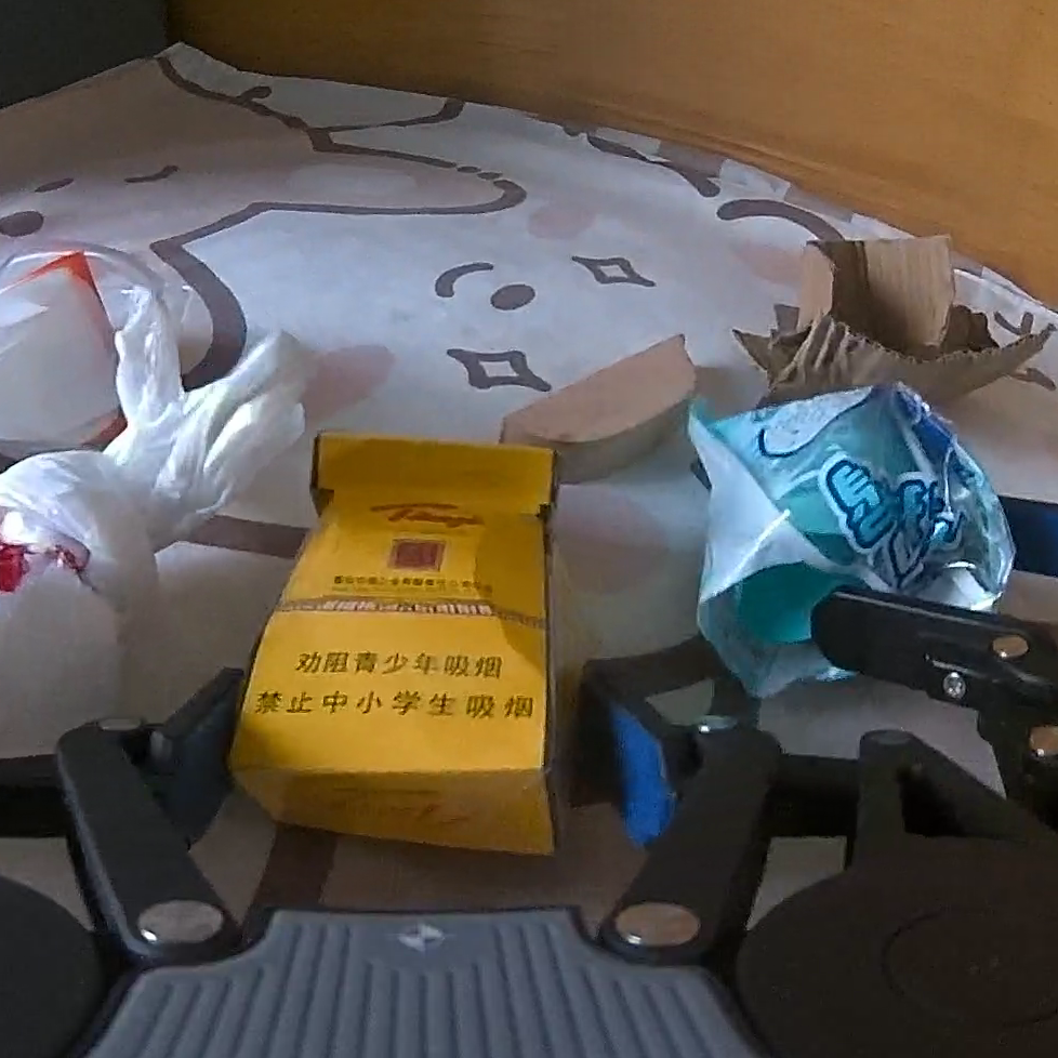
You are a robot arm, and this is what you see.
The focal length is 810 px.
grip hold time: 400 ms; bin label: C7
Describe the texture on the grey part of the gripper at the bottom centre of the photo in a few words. Raised parallel ridges
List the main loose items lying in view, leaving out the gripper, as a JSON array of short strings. ["yellow cigarette pack", "crumpled teal and blue wrapper", "knotted white plastic bag", "torn brown cardboard", "pinkish block with a curved side", "clear plastic with white and orange-red parts"]
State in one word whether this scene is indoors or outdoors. Indoors
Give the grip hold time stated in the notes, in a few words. 400 ms
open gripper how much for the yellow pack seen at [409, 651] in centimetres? 5.0
